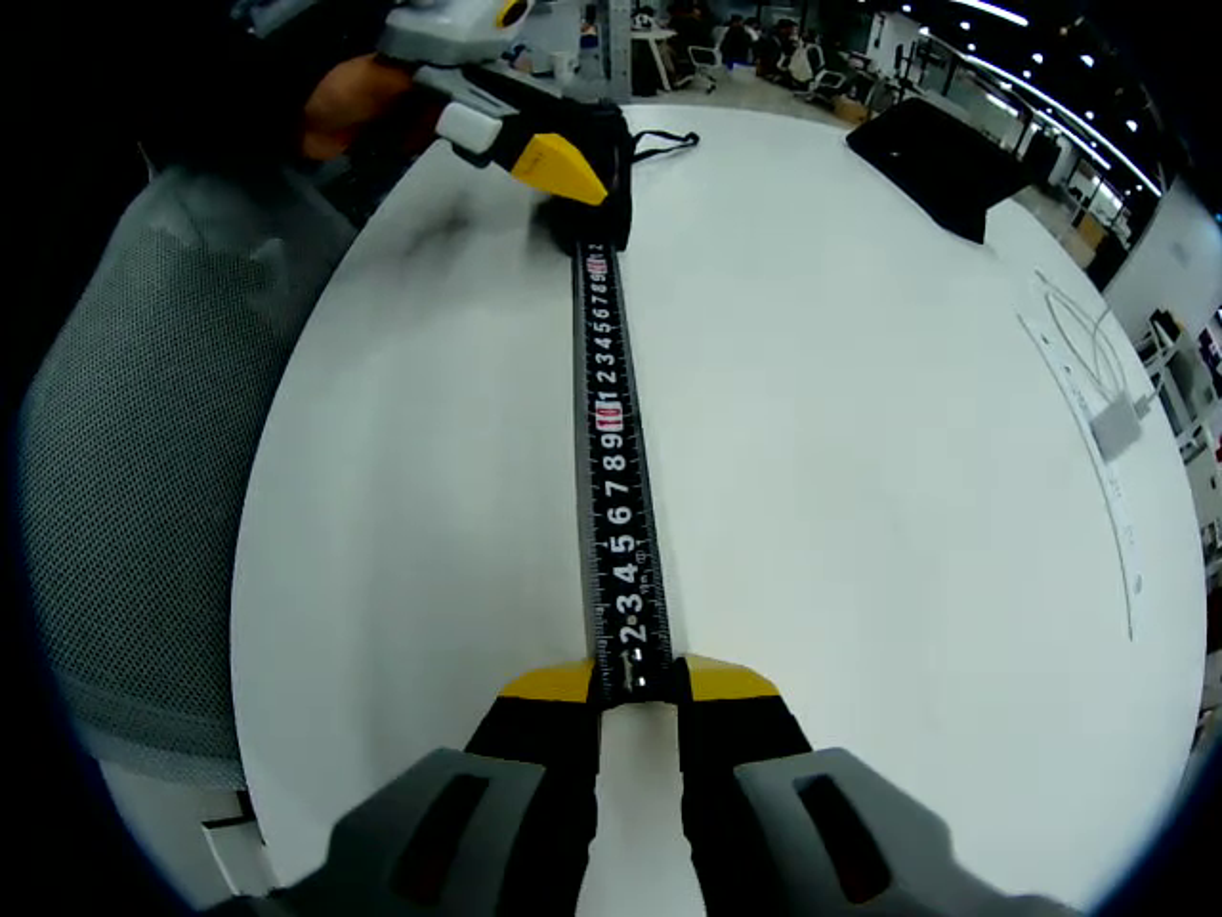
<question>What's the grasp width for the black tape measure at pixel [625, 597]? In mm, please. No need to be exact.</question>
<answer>24 millimetres</answer>
